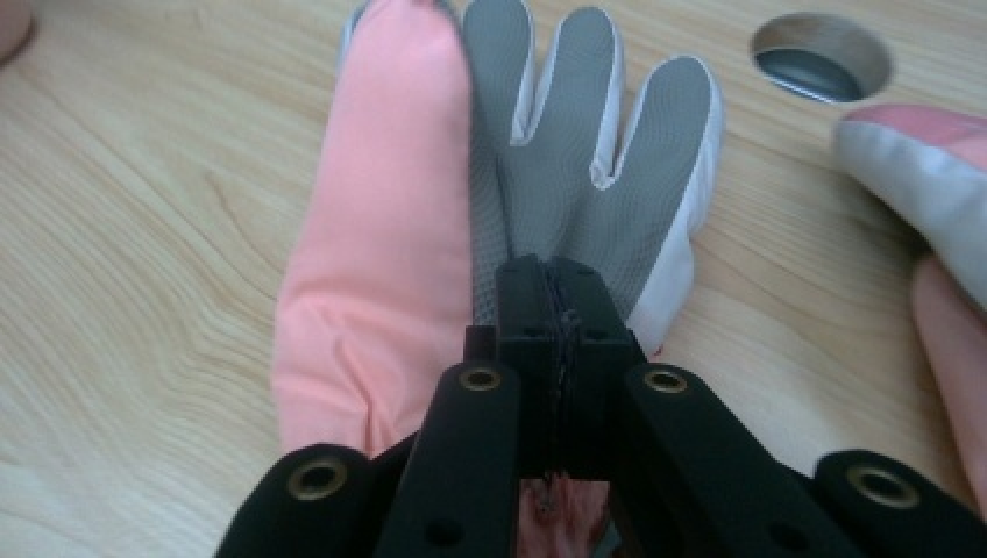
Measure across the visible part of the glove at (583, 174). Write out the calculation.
Physical span ≈ 6.0 cm
Edge pixels: (470, 157), (711, 195)
Span in pixels = √((711 − 470)² + (195 − 157)²) = 244 px
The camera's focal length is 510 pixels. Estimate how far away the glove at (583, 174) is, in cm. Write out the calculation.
Distance = focal length × physical span / span in pixels = 510 × 6.0 / 244 = 12.5 cm
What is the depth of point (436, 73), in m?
0.14
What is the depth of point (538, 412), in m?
0.08
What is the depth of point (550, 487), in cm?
8.2
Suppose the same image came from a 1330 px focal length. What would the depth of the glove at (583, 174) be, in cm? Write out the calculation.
Distance = focal length × physical span / span in pixels = 1330 × 6.0 / 244 = 32.7 cm
